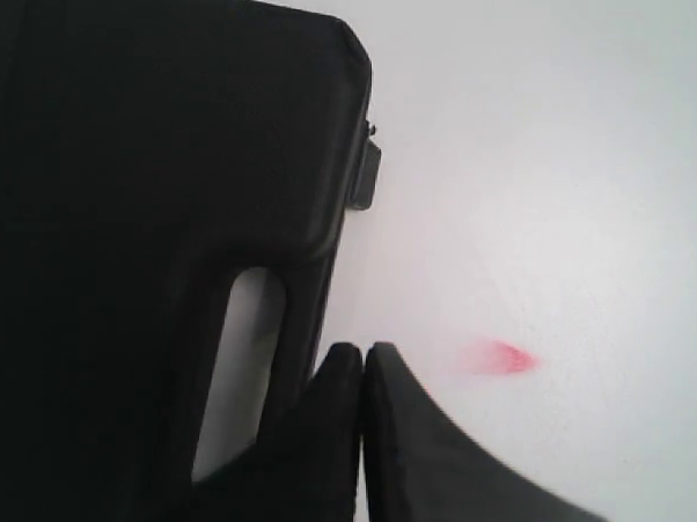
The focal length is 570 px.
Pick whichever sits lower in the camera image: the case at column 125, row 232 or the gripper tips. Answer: the gripper tips
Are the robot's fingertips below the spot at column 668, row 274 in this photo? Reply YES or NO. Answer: YES
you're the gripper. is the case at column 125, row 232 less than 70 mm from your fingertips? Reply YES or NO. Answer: NO
